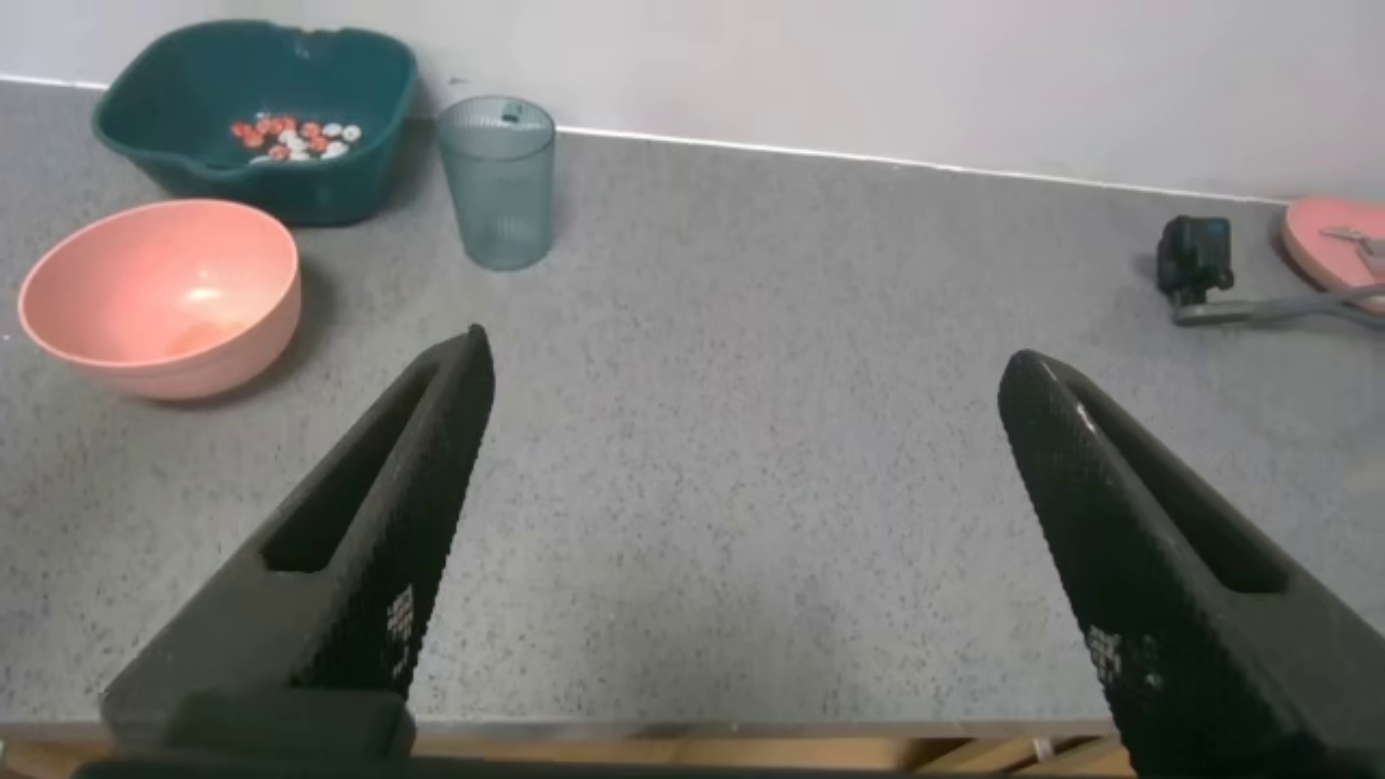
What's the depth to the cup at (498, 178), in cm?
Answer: approximately 49 cm
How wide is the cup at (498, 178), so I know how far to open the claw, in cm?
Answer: approximately 7 cm
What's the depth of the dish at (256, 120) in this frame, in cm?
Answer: approximately 63 cm
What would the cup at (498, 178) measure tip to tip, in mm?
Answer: approximately 131 mm
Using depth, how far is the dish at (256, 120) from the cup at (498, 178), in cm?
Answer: approximately 31 cm
